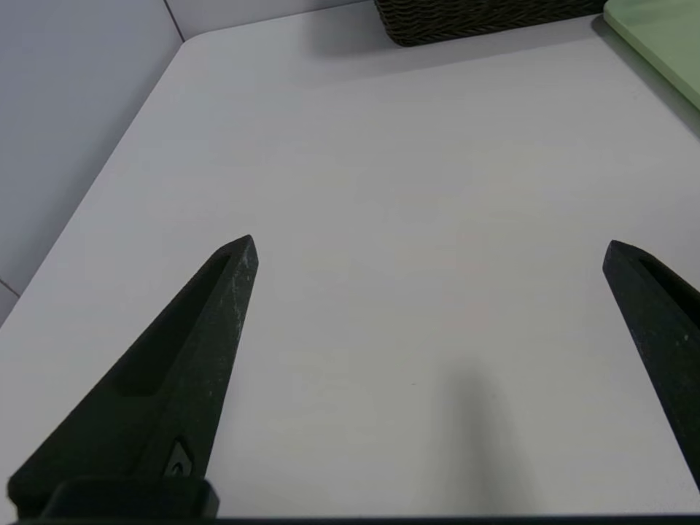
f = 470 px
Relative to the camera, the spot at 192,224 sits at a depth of 31 centimetres.
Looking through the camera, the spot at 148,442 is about 7 centimetres away.
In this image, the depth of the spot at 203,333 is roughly 9 centimetres.
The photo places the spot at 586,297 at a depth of 20 centimetres.
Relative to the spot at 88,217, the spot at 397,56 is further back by 8 centimetres.
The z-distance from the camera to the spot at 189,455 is 8 centimetres.
